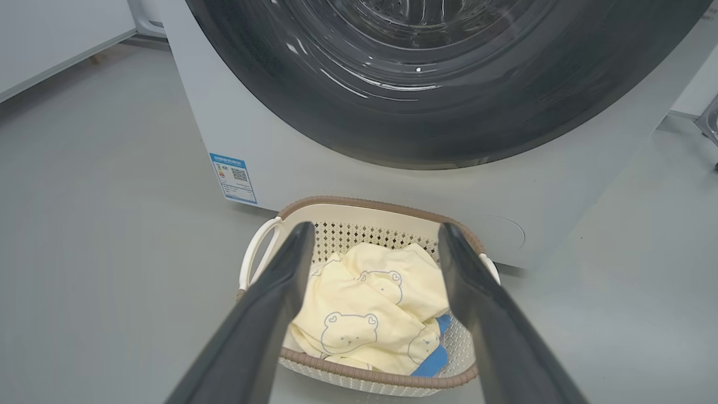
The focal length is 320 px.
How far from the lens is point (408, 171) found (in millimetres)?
445

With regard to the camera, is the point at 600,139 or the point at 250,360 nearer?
the point at 250,360

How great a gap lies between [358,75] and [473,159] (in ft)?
0.532

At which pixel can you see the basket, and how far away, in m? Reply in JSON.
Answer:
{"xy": [363, 206], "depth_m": 0.480}

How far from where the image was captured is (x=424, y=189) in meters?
0.462

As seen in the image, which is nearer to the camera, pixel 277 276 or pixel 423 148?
pixel 277 276

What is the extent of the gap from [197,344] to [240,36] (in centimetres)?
41.2

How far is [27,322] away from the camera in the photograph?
0.480m

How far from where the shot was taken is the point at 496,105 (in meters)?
0.313

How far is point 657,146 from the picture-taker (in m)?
0.841

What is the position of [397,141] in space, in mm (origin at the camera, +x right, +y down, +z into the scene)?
(45, -70, 369)

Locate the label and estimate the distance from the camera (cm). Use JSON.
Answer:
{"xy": [233, 178], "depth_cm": 56.4}

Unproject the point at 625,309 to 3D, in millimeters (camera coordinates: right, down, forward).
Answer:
(446, 182, 517)

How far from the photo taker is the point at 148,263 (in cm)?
55.3

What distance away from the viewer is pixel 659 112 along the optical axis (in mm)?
302

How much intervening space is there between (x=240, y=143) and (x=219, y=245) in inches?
7.76

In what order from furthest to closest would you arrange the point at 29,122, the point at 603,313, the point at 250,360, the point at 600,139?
the point at 29,122
the point at 603,313
the point at 600,139
the point at 250,360

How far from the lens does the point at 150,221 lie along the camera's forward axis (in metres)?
0.615

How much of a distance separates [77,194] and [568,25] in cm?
85.7
